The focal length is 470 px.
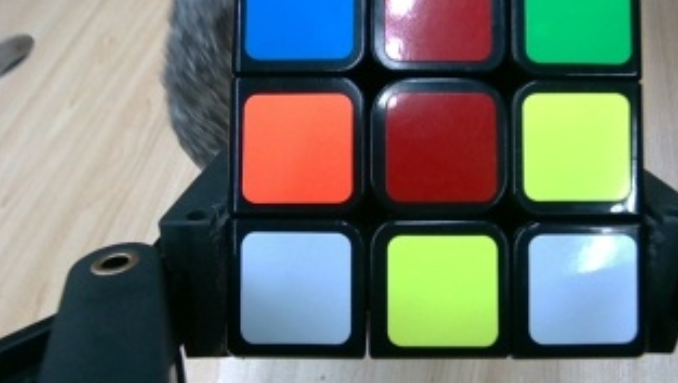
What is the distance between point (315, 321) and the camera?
0.076 metres

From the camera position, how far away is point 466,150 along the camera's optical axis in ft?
0.239

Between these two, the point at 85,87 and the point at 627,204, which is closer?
the point at 627,204

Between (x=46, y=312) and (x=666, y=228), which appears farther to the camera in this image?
(x=46, y=312)

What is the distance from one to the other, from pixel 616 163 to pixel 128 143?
0.909 feet

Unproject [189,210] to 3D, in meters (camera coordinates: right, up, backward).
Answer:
(-0.024, -0.003, -0.081)

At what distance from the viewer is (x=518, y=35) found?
0.072m

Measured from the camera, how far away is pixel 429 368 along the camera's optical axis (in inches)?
6.90

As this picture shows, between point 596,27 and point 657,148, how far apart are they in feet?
0.504

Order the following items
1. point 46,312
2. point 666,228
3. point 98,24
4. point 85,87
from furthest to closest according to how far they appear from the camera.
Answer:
point 98,24 > point 85,87 > point 46,312 > point 666,228

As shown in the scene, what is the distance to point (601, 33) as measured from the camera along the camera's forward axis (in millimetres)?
71

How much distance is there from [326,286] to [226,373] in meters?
0.143

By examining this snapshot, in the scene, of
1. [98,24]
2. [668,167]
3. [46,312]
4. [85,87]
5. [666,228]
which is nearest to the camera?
[666,228]

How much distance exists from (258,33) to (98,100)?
28.5 cm

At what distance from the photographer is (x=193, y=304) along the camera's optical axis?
8.0cm

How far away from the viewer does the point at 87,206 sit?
0.273m

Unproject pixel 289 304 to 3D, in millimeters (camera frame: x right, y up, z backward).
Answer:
(-8, -18, -77)

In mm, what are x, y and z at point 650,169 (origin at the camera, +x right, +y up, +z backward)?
(132, 9, -186)

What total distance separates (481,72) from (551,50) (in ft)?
0.038

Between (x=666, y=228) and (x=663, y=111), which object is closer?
(x=666, y=228)

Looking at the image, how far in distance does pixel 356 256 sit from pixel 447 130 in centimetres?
2.5

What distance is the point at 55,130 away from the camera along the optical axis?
1.042 ft

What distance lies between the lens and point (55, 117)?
32.5cm
